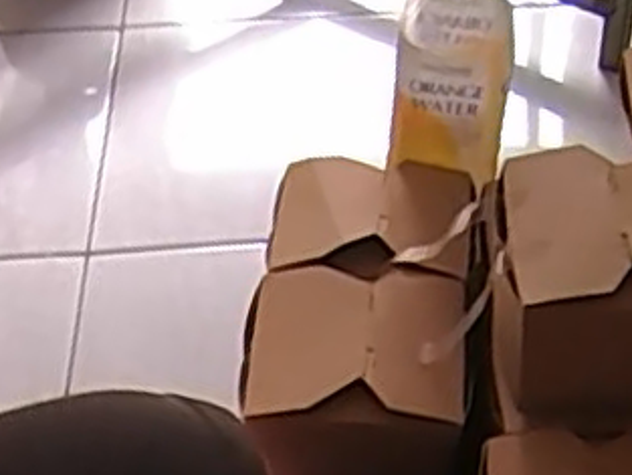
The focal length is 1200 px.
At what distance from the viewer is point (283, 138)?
180.3 centimetres

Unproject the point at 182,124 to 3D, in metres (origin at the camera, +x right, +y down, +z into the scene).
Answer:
(-0.197, -0.168, 1.844)

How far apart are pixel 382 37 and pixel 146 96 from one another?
13.45 inches

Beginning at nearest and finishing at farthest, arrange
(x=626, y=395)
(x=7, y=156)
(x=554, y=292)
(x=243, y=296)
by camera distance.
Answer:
1. (x=554, y=292)
2. (x=626, y=395)
3. (x=243, y=296)
4. (x=7, y=156)

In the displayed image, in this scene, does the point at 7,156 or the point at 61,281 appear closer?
the point at 61,281

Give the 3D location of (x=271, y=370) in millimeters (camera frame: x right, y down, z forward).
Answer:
(-19, 59, 536)

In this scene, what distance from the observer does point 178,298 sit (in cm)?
132.4

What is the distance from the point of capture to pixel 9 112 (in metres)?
1.664

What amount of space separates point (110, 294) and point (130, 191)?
0.449ft

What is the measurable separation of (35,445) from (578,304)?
0.710 feet

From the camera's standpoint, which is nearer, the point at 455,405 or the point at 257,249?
the point at 455,405

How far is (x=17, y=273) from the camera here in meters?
1.354

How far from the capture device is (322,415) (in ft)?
1.720

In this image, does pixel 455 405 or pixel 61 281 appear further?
pixel 61 281

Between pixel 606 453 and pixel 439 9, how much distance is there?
266 millimetres

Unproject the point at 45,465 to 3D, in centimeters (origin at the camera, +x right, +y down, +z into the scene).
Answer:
(-10.4, 8.9, 47.8)

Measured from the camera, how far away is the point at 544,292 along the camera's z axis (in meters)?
0.451

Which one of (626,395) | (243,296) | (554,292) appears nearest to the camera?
(554,292)

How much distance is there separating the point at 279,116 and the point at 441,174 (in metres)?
1.196

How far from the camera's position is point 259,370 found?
0.541 metres

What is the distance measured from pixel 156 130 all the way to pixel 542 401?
1095 millimetres

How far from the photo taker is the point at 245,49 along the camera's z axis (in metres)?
1.767

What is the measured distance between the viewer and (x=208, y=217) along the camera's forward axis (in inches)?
53.91
